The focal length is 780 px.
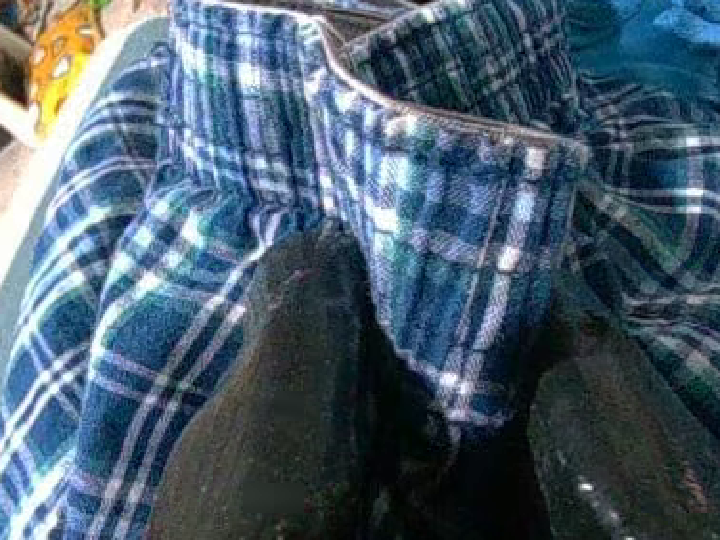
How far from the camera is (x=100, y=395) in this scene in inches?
4.23

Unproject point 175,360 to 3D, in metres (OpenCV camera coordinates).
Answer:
(-0.025, 0.012, 0.108)

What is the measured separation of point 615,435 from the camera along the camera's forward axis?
6.4 cm

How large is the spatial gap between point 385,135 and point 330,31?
0.03 metres

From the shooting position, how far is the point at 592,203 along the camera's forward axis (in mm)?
125

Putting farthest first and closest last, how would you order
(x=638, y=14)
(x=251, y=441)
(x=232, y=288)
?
(x=638, y=14)
(x=232, y=288)
(x=251, y=441)

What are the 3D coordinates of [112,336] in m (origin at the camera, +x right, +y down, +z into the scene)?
(-0.035, 0.009, 0.110)

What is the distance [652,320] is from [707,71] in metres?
0.10

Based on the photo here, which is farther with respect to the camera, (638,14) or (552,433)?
(638,14)

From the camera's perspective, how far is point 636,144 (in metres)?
0.15

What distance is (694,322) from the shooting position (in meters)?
0.10

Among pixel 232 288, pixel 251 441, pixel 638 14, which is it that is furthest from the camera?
pixel 638 14

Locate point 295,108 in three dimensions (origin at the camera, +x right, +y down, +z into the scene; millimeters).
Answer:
(-9, -23, 109)

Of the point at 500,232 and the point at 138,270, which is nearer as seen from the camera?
the point at 500,232

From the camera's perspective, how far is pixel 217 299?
0.365 ft

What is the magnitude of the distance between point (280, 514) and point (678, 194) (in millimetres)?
98

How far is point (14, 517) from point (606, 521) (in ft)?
0.32

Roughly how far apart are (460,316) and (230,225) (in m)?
0.06

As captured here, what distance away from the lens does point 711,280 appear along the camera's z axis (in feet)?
0.39

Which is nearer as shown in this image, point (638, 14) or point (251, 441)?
point (251, 441)

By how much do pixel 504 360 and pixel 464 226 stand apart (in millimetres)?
14

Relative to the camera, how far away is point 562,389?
0.228 feet

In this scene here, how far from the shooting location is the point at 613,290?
11.4 centimetres
